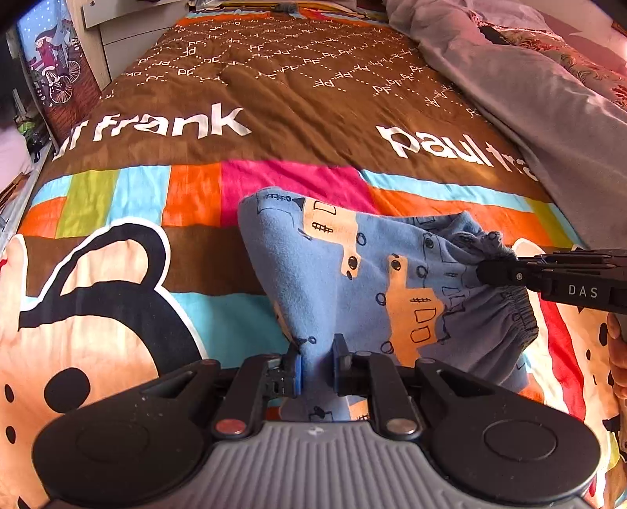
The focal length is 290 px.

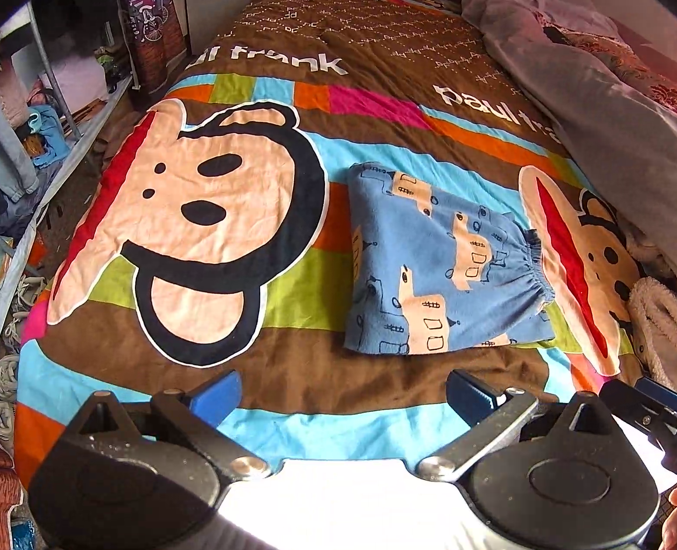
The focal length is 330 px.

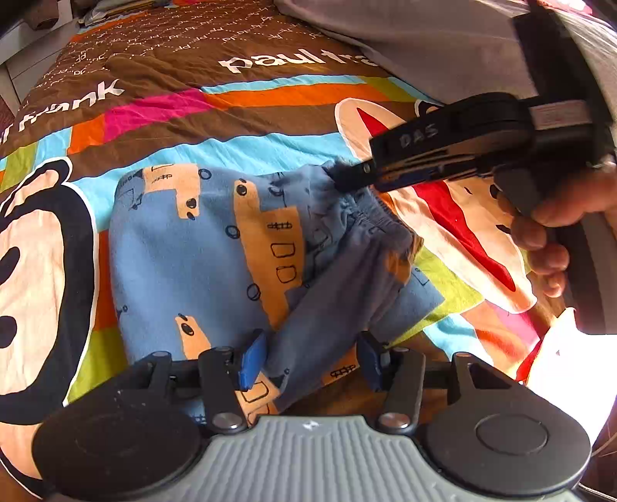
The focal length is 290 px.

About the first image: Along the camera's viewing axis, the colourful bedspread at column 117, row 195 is twenty-three centimetres out.
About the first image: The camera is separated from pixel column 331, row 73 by forty-three centimetres.
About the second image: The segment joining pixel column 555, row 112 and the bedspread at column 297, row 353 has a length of seventy-two centimetres.
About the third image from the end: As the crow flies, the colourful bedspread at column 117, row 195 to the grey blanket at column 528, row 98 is sixty-eight centimetres.
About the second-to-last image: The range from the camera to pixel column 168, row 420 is seven centimetres.
